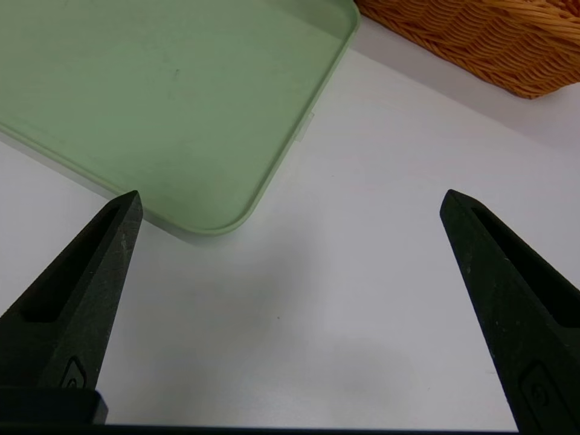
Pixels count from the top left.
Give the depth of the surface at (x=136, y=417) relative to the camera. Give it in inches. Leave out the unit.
8.3
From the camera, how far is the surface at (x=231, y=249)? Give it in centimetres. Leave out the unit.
26.0
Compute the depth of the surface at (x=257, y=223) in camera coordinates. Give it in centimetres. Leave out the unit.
27.1
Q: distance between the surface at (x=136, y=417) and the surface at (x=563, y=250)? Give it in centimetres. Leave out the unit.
32.5
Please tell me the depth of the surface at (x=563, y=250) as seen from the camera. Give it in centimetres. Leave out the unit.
31.7
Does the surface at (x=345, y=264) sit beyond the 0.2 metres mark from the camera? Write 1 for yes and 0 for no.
1
